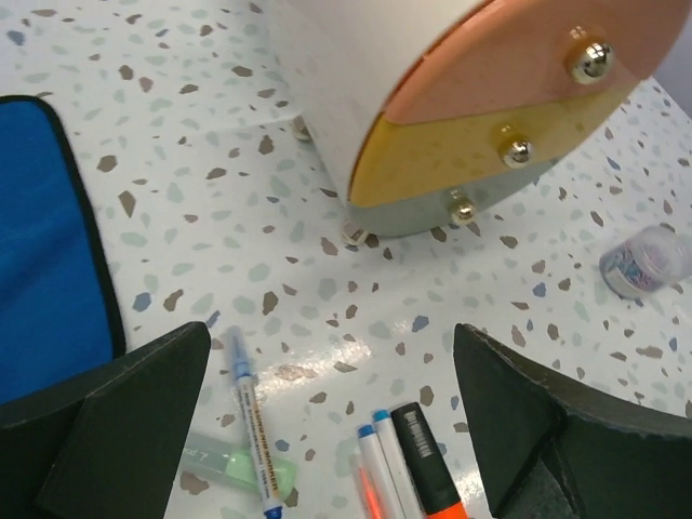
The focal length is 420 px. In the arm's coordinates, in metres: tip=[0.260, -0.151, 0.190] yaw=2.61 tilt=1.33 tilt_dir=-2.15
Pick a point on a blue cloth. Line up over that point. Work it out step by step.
Blue cloth: pixel (56, 334)
Where the gripper would land: (288, 411)
Gap right in the image ≈ -0.165 m
Gap up in the image ≈ 0.044 m
Image right, in the arm's axes = (cos(yaw), sin(yaw)) = (cos(2.61), sin(2.61)) = (-0.862, 0.507)
Image up, in the arm's axes = (-sin(yaw), cos(yaw)) = (-0.507, -0.862)
Move = gap right * image right + gap up * image up = -0.165 * (-0.862, 0.507) + 0.044 * (-0.507, -0.862) = (0.120, -0.122) m
Target = tip + move = (0.260, -0.151) + (0.120, -0.122) = (0.380, -0.273) m
Distance to move = sqrt(0.120^2 + (-0.122)^2) = 0.171 m
Lined up before the move (within 0.02 m)? 0.171 >= 0.02, so no
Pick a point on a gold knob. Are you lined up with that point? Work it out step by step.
Gold knob: pixel (591, 64)
Where the gripper would land: (288, 411)
Gap right in the image ≈ 0.130 m
Gap up in the image ≈ 0.145 m
Image right, in the arm's axes = (cos(yaw), sin(yaw)) = (cos(2.61), sin(2.61)) = (-0.862, 0.507)
Image up, in the arm's axes = (-sin(yaw), cos(yaw)) = (-0.507, -0.862)
Move = gap right * image right + gap up * image up = 0.130 * (-0.862, 0.507) + 0.145 * (-0.507, -0.862) = (-0.186, -0.059) m
Target = tip + move = (0.260, -0.151) + (-0.186, -0.059) = (0.074, -0.210) m
Distance to move = sqrt((-0.186)^2 + (-0.059)^2) = 0.195 m
Lined up (within 0.02 m)? 0.195 >= 0.02, so no
